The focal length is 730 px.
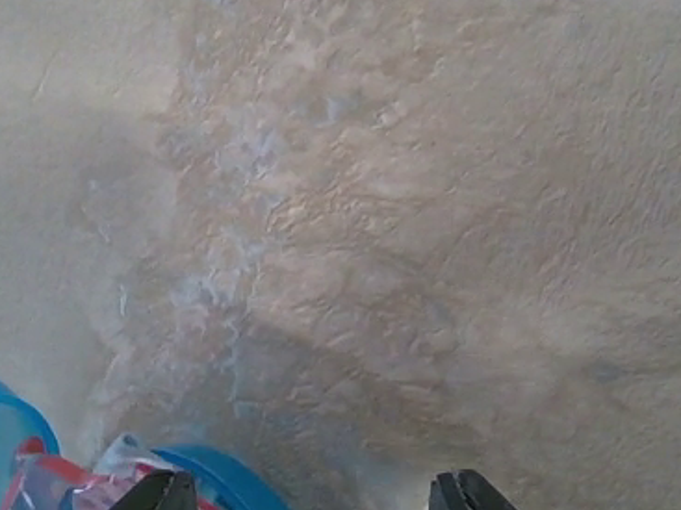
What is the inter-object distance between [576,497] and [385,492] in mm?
30

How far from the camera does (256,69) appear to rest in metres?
0.13

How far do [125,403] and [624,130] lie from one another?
0.10m

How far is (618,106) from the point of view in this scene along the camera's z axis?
0.352 ft

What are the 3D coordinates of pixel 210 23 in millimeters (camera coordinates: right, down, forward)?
(-25, -44, 138)

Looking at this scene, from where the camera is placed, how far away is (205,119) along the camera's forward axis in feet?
0.45

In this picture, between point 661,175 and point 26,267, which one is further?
point 26,267

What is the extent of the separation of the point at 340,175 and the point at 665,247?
0.171 ft

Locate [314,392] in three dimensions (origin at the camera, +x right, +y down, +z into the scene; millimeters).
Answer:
(-5, 24, 126)

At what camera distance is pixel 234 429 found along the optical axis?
13.2 cm

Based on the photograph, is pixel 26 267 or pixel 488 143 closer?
pixel 488 143

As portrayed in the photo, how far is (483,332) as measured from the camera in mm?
114

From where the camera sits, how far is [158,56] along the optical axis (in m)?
0.14

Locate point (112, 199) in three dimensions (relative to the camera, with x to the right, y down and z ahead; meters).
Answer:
(-0.046, -0.011, 0.146)

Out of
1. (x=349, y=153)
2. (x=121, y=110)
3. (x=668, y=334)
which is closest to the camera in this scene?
(x=668, y=334)

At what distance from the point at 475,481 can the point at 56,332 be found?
0.327 ft

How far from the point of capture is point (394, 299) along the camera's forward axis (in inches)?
4.75

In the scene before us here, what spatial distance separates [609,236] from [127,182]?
0.298ft

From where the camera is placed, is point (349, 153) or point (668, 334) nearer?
point (668, 334)

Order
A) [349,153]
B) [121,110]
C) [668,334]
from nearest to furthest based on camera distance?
[668,334] → [349,153] → [121,110]

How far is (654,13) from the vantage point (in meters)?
0.11

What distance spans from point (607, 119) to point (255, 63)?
6.2 cm

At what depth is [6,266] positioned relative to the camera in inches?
6.22
